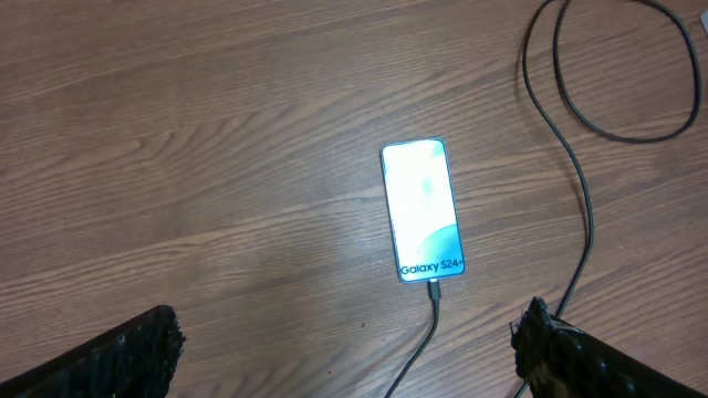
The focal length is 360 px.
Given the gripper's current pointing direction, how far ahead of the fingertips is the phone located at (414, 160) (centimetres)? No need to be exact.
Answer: 32 centimetres
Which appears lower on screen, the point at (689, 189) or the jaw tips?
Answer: the jaw tips
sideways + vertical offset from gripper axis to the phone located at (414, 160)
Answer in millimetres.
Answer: right: 68 millimetres; down: 70 millimetres
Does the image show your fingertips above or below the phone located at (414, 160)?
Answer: below
